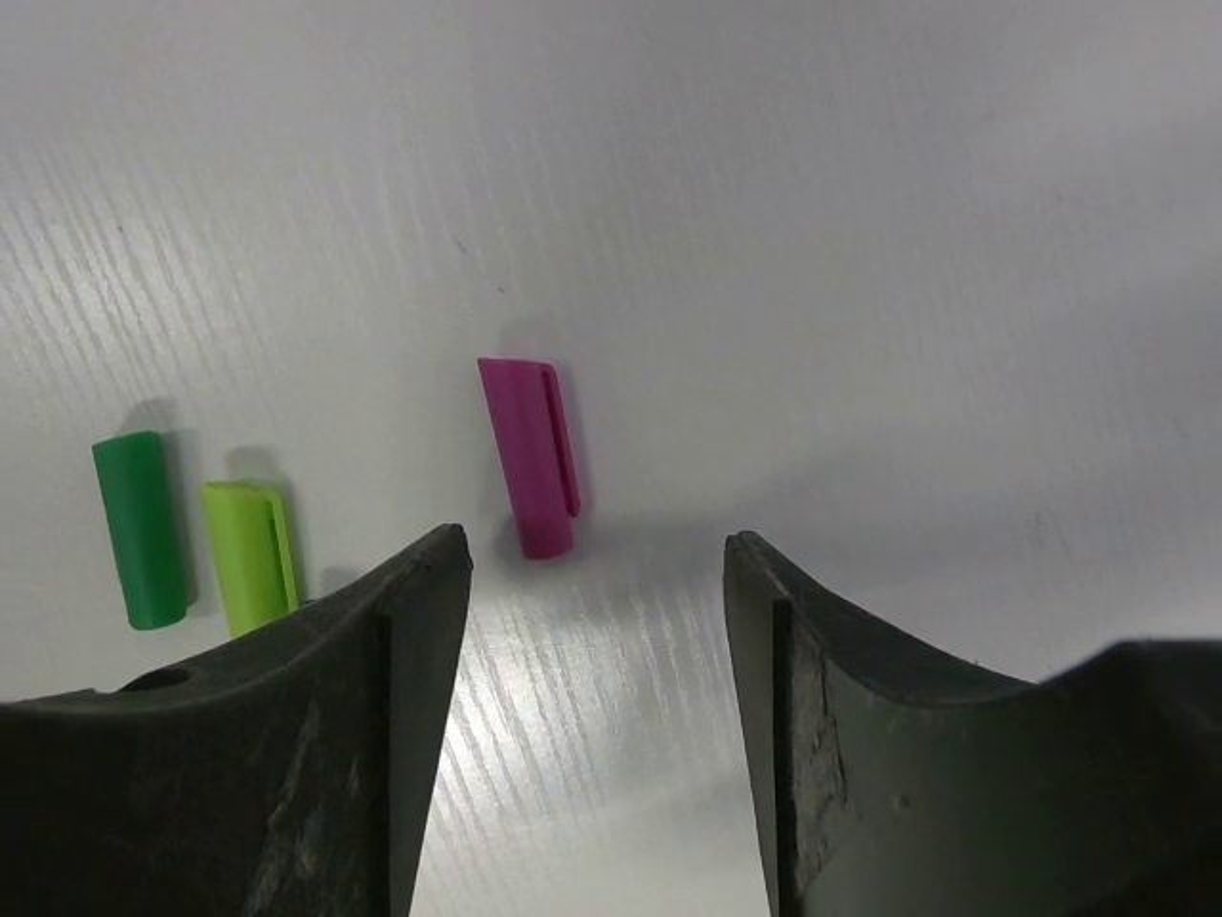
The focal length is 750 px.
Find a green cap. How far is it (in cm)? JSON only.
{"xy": [128, 463], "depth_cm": 15.0}
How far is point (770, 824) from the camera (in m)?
0.104
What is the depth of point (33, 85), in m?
0.145
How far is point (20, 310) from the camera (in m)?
0.153
